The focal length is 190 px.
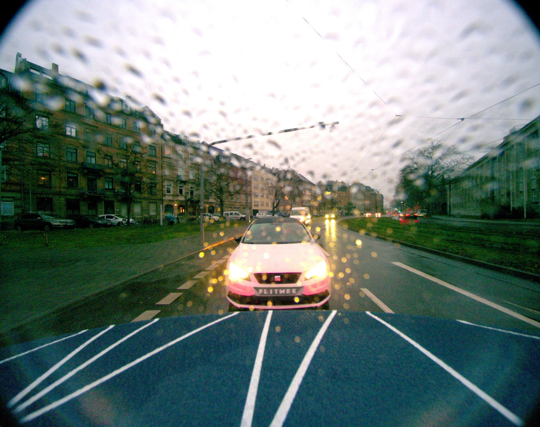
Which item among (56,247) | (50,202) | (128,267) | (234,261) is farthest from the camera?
(50,202)

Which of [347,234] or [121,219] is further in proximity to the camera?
[121,219]

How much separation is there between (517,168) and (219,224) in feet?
146

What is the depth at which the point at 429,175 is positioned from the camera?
1684 inches

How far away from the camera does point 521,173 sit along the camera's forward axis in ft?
91.9

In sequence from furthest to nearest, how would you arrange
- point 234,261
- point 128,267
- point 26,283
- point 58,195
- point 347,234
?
point 58,195
point 347,234
point 128,267
point 26,283
point 234,261

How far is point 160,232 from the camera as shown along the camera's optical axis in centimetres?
1623

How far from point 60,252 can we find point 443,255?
47.3ft

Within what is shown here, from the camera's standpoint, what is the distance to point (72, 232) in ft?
50.7

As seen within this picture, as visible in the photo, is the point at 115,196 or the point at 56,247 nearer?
the point at 56,247

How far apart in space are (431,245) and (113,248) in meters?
14.3

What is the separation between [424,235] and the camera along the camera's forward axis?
11.7 m

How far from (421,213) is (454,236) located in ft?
150

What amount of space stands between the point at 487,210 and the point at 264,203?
4961 cm

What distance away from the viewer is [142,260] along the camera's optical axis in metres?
6.89

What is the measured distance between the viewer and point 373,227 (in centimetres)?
1847

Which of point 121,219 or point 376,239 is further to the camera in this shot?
point 121,219

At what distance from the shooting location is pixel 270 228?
4.53 meters

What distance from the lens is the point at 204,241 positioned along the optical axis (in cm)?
1119

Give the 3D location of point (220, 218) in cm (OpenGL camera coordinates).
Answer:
(-847, -53, -3191)

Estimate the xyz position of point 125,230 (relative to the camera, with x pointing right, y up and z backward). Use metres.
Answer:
(-13.16, -1.36, -17.19)

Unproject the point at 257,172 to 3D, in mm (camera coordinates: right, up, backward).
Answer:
(-4333, 13616, -60471)

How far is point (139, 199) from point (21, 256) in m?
29.5
